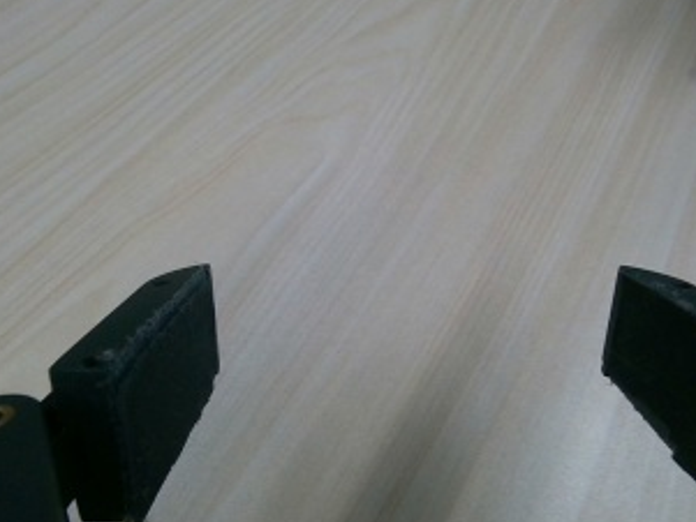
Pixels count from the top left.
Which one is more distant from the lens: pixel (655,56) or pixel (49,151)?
Pixel (655,56) sits farther back.
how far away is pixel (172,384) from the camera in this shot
Depth: 79 millimetres.
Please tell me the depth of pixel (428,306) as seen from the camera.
Somewhere near 159 millimetres.
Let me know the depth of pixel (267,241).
Maybe 171 millimetres.
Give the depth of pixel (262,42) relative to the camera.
Looks like 222 millimetres.
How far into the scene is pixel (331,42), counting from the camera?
I'd say 223 millimetres.
